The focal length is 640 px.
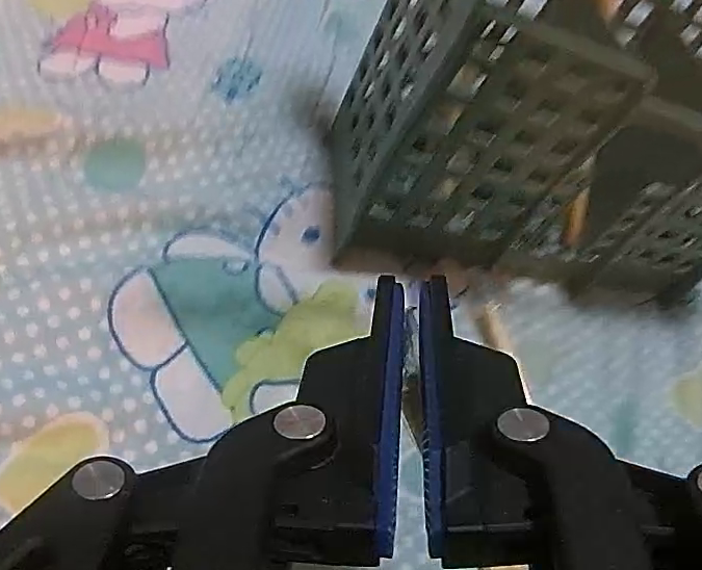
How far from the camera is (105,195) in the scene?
19.8 cm

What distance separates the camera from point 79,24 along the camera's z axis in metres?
0.23

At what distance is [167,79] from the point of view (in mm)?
235

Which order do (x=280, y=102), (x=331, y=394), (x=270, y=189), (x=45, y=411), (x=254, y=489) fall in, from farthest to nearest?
(x=280, y=102)
(x=270, y=189)
(x=45, y=411)
(x=331, y=394)
(x=254, y=489)

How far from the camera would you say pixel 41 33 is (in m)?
0.22

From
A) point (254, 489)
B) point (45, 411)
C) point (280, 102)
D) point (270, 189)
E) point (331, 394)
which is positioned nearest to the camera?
point (254, 489)

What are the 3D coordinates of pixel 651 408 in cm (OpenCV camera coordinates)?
(12.0, 5.5, 24.0)

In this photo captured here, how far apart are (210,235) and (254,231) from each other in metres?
0.02

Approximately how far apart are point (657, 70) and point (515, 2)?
0.06 metres

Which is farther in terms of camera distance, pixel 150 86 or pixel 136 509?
pixel 150 86

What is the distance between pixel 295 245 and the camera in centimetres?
21.9

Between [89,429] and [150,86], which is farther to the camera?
[150,86]

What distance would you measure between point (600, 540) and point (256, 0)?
0.28 meters

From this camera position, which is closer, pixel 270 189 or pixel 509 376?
pixel 509 376

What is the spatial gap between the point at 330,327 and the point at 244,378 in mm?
35

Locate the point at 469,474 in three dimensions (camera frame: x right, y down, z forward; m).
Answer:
(0.014, 0.025, 0.079)

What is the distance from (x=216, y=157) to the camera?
0.738ft

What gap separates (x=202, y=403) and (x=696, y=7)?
0.24 meters

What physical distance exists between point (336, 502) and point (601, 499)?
1.22 inches

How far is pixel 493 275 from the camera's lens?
0.25 m

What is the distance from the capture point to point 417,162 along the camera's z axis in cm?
19.4

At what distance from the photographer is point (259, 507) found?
6.9cm

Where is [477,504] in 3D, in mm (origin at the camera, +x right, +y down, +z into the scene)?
(15, 27, 74)
